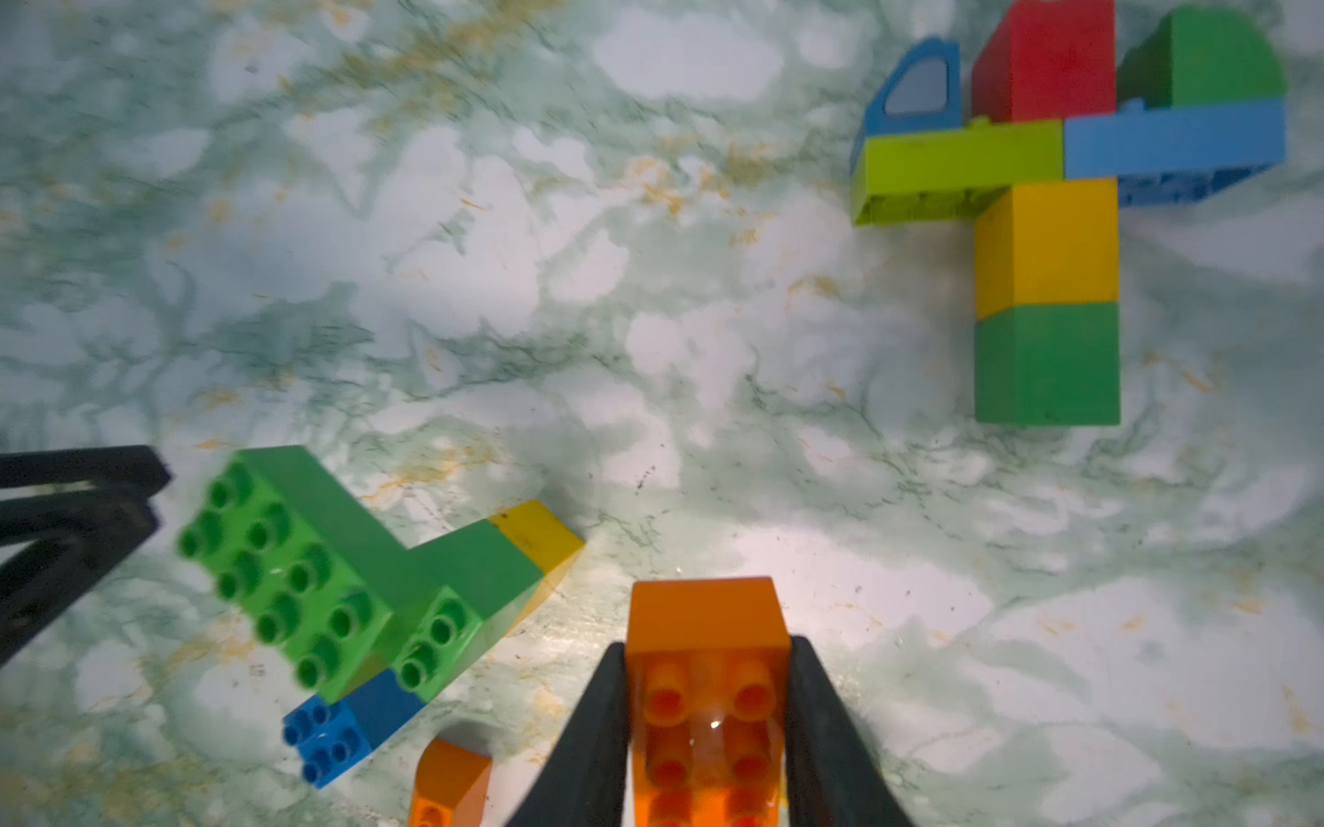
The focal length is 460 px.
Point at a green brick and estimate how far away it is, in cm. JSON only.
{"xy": [1045, 349], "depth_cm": 15.5}
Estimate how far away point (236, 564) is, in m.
0.123
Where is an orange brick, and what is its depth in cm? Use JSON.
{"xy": [452, 773], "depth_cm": 20.4}
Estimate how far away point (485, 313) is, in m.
0.219
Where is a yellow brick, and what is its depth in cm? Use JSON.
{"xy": [1045, 233], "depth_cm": 15.5}
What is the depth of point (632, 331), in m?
0.208
